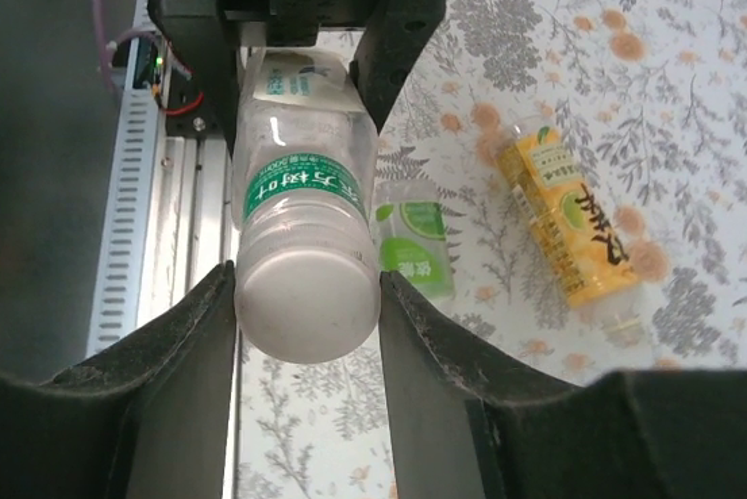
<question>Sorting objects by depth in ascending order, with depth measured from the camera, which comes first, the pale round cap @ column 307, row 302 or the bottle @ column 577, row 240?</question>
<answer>the pale round cap</answer>
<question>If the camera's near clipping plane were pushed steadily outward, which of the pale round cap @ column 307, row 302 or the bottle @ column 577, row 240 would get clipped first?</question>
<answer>the pale round cap</answer>
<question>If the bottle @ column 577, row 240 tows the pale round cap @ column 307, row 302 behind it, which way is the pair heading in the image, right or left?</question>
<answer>right</answer>
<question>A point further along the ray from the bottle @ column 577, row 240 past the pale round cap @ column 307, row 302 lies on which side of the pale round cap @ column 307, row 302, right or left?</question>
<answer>left</answer>
